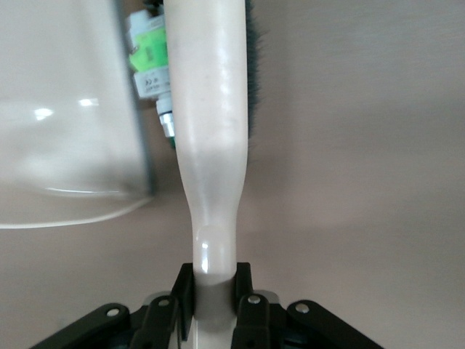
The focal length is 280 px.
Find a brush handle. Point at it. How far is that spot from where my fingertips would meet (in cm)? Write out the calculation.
Where the fingertips would meet: at (215, 278), depth: about 16.4 cm
Brush handle: at (205, 29), depth: about 12.7 cm
Forward = object depth - fingertip depth = 12.7 - 16.4 = -3.7 cm
Right of the fingertips: about -0.2 cm
Down from the fingertips: about -12.6 cm
Total distance = sqrt(forward^2 + right^2 + down^2) = sqrt((-3.7)^2 + (-0.2)^2 + (-12.6)^2) = 13.1 cm
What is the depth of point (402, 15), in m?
0.164
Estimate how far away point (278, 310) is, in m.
0.117
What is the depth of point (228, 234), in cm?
14.6
